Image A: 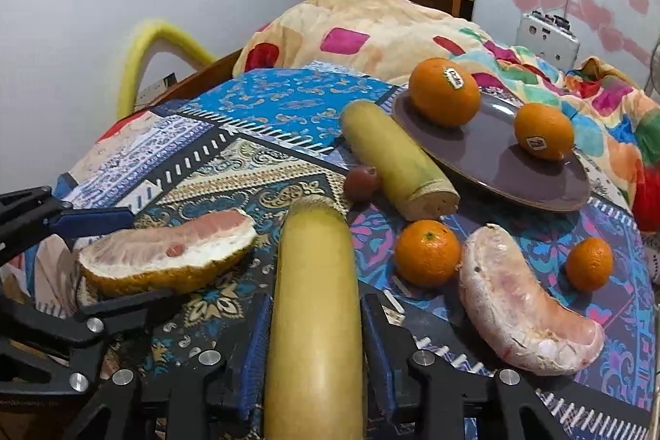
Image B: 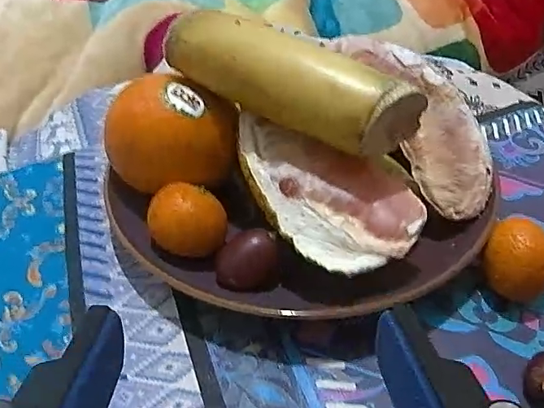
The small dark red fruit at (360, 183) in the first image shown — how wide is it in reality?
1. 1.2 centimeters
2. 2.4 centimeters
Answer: 2
